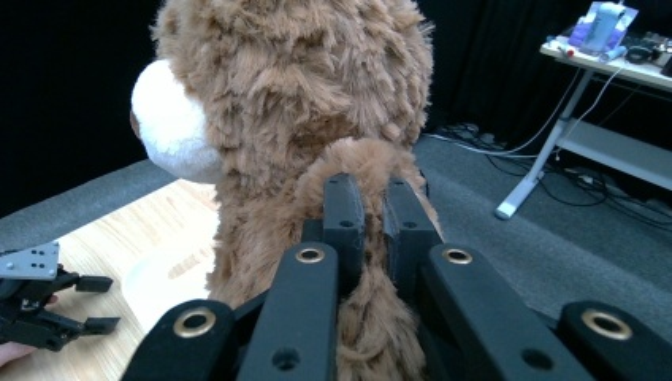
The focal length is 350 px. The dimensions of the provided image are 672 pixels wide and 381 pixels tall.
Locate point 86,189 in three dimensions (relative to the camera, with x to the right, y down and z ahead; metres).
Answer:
(-1.122, -0.002, 1.541)

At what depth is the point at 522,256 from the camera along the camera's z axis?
137.2 centimetres

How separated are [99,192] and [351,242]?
1796 mm

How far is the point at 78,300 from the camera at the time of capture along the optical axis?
480 millimetres

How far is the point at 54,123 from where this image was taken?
47.06 inches

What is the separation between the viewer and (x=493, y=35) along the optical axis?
173.4 centimetres

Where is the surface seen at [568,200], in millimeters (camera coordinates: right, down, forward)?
(1125, 52, 1653)

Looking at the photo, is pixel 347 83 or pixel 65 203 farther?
pixel 65 203

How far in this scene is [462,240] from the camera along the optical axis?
55.99 inches

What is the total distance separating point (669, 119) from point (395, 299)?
1.915m

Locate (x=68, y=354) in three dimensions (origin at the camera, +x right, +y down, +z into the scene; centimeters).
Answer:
(-32.9, 20.4, 42.3)

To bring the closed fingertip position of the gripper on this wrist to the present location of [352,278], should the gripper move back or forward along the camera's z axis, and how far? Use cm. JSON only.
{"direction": "back", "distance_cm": 3.0}

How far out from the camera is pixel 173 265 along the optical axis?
1.314 feet

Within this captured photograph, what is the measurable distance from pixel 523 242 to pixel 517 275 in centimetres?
19.4

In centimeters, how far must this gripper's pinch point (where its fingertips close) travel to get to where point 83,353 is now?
49.0

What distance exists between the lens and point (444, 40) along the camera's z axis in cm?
162.8

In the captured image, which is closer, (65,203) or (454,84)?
(65,203)

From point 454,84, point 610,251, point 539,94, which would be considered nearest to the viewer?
point 610,251

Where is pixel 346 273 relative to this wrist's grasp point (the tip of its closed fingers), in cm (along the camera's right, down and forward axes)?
(-0.6, 1.3, -3.0)

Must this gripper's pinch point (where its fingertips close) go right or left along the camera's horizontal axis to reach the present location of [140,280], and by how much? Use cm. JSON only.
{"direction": "left", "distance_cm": 21.6}

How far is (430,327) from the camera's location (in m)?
0.075

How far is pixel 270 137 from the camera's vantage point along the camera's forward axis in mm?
115

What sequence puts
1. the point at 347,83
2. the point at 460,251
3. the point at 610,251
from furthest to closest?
the point at 610,251 > the point at 347,83 > the point at 460,251

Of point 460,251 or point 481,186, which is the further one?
point 481,186

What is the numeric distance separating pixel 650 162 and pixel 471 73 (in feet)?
2.958

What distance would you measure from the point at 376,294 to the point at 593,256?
1694 mm
